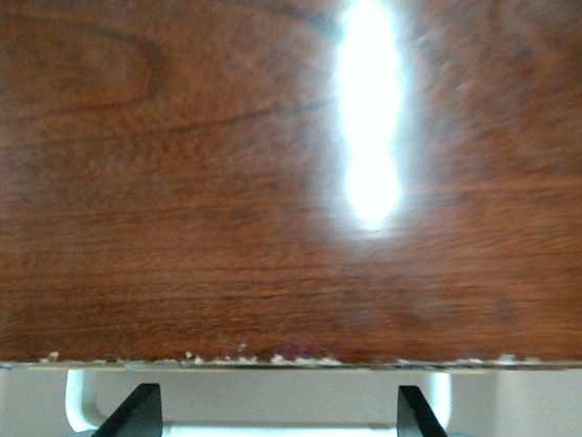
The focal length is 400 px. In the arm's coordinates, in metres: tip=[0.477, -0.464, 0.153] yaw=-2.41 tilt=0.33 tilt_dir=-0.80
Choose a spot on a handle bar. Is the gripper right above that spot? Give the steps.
Handle bar: at (280, 435)
Spot straight below the gripper: (296, 380)
Error right in the picture: about -0.001 m
Error up in the picture: about -0.013 m
Picture right, in the arm's axes = (cos(yaw), sin(yaw)) = (cos(-2.41), sin(-2.41)) = (-0.744, -0.668)
Picture up, in the arm's axes = (-sin(yaw), cos(yaw)) = (0.668, -0.744)
Move = error right * picture right + error up * picture up = -0.001 * (-0.744, -0.668) + (-0.013) * (0.668, -0.744) = (-0.008, 0.010) m
Goal = tip + move = (0.477, -0.464) + (-0.008, 0.010) = (0.469, -0.454) m
Length of the move = sqrt((-0.008)^2 + 0.010^2) = 0.013 m
Lined up (within 0.02 m)? 0.013 < 0.02, so yes
